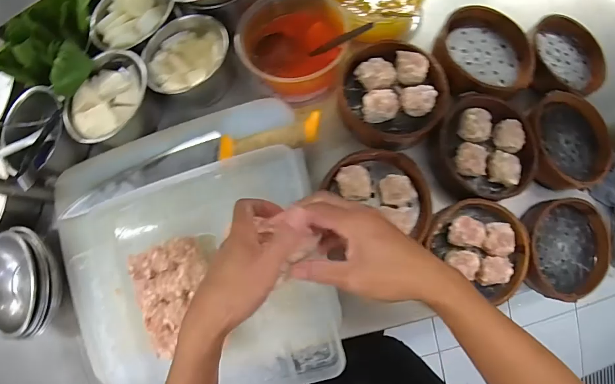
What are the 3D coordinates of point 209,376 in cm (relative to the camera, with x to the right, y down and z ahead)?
(-8.8, 15.5, 31.8)

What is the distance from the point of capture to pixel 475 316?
316 mm

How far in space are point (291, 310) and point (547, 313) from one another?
1.224 meters

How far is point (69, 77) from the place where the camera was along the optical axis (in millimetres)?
489

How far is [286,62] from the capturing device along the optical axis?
1.870ft

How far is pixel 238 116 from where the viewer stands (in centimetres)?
56.4

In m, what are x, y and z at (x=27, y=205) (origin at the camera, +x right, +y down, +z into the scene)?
(-0.489, -0.004, 0.588)

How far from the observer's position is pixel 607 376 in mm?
1221

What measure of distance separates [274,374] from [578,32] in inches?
28.15

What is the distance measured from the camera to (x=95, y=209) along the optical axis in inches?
20.99

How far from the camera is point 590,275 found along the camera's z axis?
0.480 metres

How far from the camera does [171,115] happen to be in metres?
0.600

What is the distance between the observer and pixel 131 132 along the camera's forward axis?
0.571 metres

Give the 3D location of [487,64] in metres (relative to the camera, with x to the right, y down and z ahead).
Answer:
(0.257, -0.200, 0.542)
